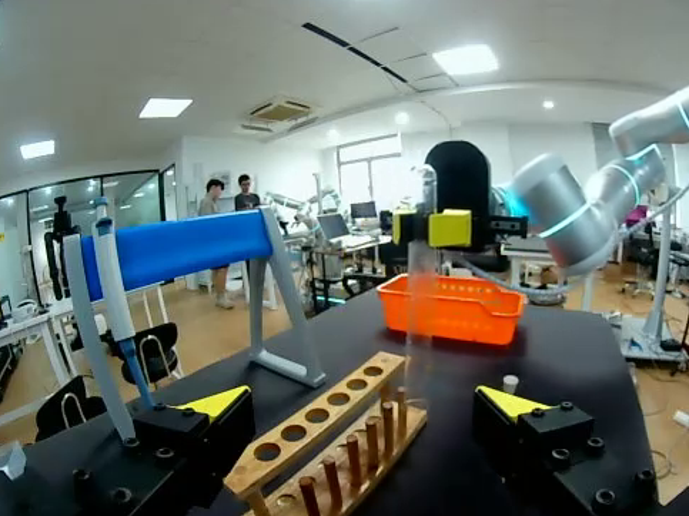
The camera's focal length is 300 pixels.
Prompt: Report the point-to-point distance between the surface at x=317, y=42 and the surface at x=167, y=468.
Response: roughly 10.0 feet

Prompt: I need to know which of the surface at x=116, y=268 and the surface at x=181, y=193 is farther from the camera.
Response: the surface at x=181, y=193

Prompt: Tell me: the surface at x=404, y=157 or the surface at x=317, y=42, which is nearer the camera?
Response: the surface at x=317, y=42

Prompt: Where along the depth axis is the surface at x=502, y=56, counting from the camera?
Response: roughly 7.7 feet

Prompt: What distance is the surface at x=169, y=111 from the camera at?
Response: roughly 10.1 feet

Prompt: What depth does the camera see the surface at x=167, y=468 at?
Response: roughly 0.2 feet

